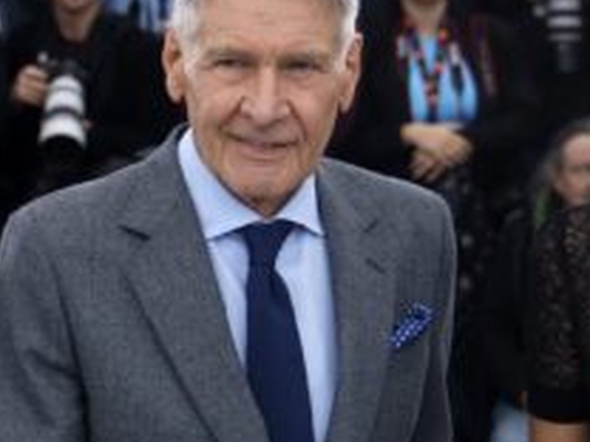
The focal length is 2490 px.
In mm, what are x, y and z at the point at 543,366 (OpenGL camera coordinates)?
(241, -142, -2430)

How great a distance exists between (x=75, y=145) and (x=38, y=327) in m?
3.47

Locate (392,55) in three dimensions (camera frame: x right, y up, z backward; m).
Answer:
(0.23, 0.40, -6.01)

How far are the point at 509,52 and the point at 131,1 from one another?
1.00m

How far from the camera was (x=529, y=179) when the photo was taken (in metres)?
6.00

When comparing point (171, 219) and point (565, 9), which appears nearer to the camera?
point (171, 219)

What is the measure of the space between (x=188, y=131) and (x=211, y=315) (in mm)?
205

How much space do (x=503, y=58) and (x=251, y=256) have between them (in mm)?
3841

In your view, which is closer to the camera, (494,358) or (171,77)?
(171,77)

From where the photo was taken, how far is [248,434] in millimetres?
2226

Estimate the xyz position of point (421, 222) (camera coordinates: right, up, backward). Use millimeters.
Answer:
(122, -1, -2415)

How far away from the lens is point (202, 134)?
2.27m

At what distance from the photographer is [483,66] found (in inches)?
238

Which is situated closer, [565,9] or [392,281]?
[392,281]

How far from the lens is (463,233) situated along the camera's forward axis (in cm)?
581

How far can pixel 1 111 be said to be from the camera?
6.07 meters

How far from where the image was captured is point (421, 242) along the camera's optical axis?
2401 mm

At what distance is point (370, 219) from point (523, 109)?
3.66 meters

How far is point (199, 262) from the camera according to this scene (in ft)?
7.49

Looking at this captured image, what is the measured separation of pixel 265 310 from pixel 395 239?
0.17 meters

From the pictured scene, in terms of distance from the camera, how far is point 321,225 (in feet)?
7.69
